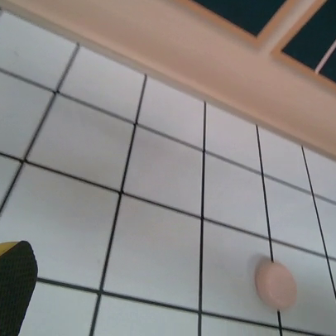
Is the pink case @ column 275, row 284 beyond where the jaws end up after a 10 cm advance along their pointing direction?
yes

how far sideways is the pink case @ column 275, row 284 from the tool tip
Probably 9.1 cm to the right.

